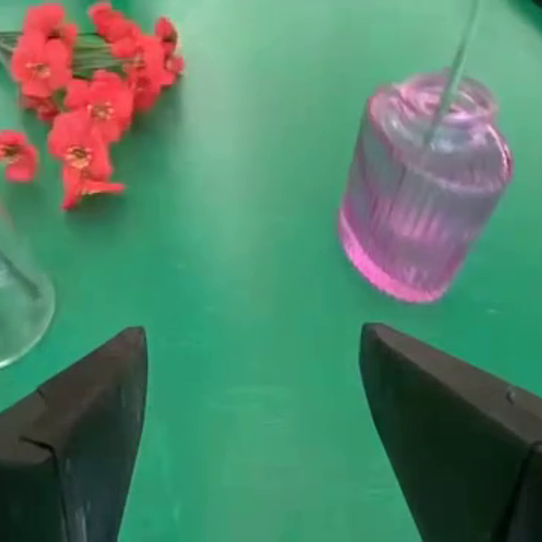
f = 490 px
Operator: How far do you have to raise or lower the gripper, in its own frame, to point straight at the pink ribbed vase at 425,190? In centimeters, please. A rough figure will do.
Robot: For the arm to point straight at the pink ribbed vase at 425,190, its up/down shift in the gripper's own frame is 2 centimeters up.
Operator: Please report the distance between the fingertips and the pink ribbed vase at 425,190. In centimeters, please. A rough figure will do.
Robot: About 11 centimeters from the pink ribbed vase at 425,190.
